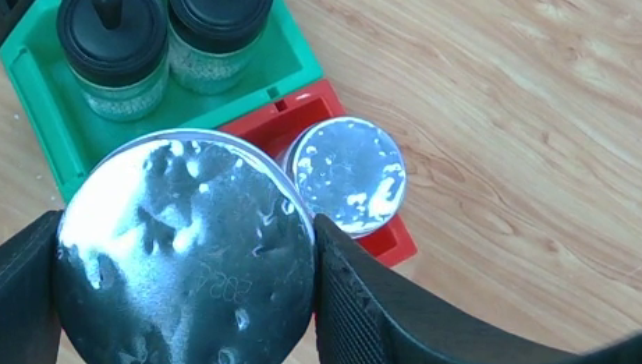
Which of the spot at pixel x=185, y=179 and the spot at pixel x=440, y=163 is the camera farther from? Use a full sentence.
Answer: As for the spot at pixel x=185, y=179 and the spot at pixel x=440, y=163, the farther away is the spot at pixel x=440, y=163.
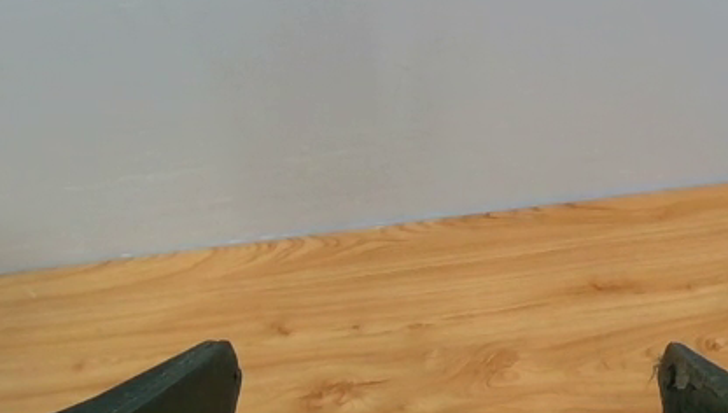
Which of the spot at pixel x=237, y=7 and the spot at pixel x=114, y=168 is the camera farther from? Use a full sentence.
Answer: As for the spot at pixel x=237, y=7 and the spot at pixel x=114, y=168, the farther away is the spot at pixel x=114, y=168.
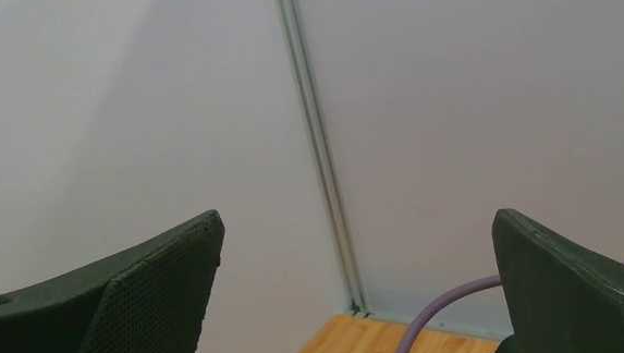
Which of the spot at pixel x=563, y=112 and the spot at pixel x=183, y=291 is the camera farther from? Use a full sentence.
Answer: As for the spot at pixel x=563, y=112 and the spot at pixel x=183, y=291, the farther away is the spot at pixel x=563, y=112.
